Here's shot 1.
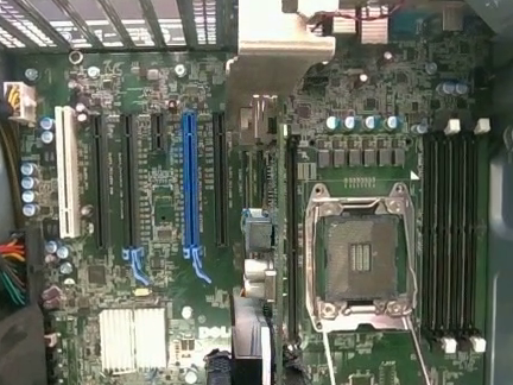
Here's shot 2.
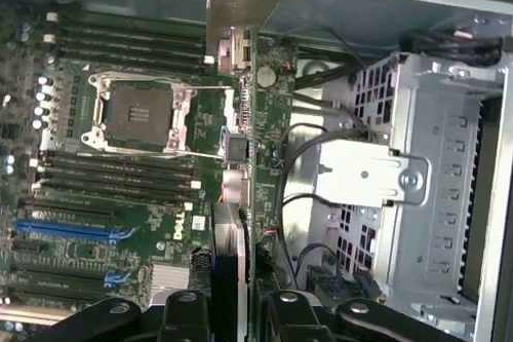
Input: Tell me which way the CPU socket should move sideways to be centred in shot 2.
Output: right
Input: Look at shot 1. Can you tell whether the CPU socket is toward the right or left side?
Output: right
